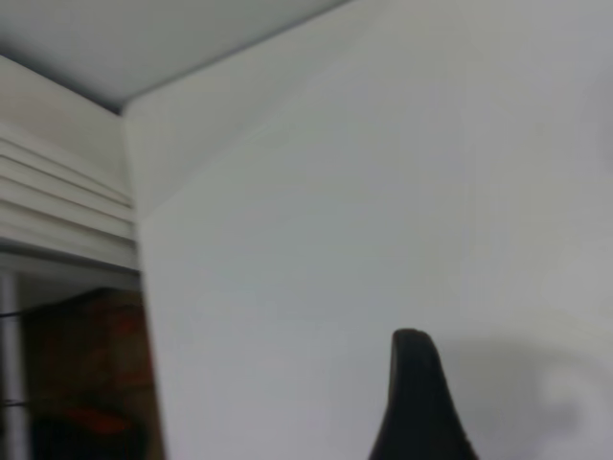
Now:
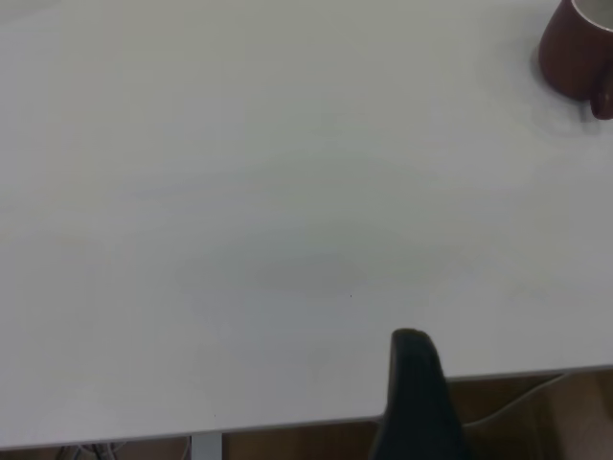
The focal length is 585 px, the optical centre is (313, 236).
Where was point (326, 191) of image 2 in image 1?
[475, 337]
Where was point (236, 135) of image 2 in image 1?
[381, 294]
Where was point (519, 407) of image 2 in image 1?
out of view
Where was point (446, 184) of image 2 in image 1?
[590, 312]
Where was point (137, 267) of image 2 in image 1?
[337, 434]
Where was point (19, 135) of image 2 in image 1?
[213, 328]
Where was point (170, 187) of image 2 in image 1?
[341, 355]
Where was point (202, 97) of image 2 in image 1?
[342, 261]
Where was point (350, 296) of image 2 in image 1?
[521, 440]
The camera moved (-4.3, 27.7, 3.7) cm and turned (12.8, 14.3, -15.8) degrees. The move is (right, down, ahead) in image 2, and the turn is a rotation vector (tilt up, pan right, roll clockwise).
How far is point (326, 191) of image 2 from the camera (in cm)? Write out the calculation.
Match in image 1: (475, 337)
Lens distortion: small
Without the rotation = (475, 337) rotated by (-12.8, -14.3, 15.8) degrees = (279, 496)
Shift in y = 496 − 191 = 305 px
Pixels from centre = 496 − 236 = 260 px
Depth = (focal length × move down − pixels from centre × move ahead) ÷ shift = (585 × 27.7 − 260 × 3.7) ÷ 305 = (16204.5 − 962) ÷ 305 = 15242.5 ÷ 305 = 50.0 cm
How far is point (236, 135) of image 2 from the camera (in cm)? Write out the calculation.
Match in image 1: (381, 294)
Lens distortion: small
Without the rotation = (381, 294) rotated by (-12.8, -14.3, 15.8) degrees = (197, 428)
Shift in y = 428 − 135 = 293 px
Pixels from centre = 428 − 236 = 192 px
Depth = (focal length × move down − pixels from centre × move ahead) ÷ shift = (585 × 27.7 − 192 × 3.7) ÷ 293 = (16204.5 − 710.4) ÷ 293 = 15494.1 ÷ 293 = 52.9 cm
